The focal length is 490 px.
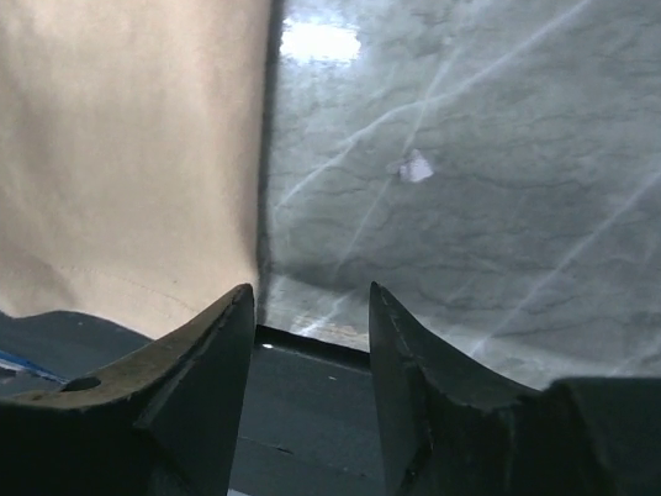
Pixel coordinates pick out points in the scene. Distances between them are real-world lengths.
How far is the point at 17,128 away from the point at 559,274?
177mm

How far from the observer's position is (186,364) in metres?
0.087

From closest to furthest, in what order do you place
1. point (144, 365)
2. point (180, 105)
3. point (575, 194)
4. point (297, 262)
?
1. point (144, 365)
2. point (575, 194)
3. point (180, 105)
4. point (297, 262)

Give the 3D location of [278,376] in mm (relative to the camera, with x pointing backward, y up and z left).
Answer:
(-192, -51, 21)

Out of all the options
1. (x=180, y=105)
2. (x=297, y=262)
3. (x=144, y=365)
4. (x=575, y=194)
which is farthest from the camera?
(x=297, y=262)

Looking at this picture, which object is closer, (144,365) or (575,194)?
(144,365)

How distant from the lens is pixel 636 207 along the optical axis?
0.375ft

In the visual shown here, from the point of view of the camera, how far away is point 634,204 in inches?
4.49

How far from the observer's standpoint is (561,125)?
109 millimetres

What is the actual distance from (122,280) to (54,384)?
103 mm

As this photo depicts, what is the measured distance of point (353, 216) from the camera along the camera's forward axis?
0.462ft

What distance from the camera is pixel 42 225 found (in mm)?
181

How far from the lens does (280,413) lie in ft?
0.670

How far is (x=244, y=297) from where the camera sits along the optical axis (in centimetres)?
13.6

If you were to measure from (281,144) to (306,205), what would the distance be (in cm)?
1.9

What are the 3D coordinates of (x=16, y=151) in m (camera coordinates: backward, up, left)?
(-0.166, 0.034, 0.110)

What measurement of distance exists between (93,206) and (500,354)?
147 mm

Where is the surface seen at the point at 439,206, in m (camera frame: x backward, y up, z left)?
(-0.130, 0.011, -0.029)

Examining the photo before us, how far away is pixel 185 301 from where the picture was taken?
18.0 cm

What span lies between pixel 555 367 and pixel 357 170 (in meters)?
0.086

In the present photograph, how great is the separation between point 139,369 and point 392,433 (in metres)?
0.048

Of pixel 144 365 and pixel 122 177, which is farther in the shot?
pixel 122 177

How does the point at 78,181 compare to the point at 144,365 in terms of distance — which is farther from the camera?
the point at 78,181
